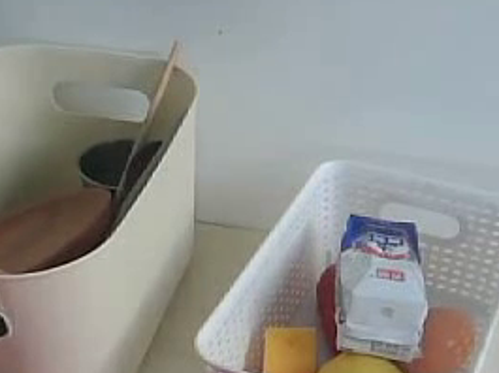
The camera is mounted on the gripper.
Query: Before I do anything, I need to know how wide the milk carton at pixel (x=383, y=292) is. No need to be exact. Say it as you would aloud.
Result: fifty millimetres
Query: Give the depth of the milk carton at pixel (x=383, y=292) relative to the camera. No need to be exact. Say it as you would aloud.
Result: five hundred thirty millimetres
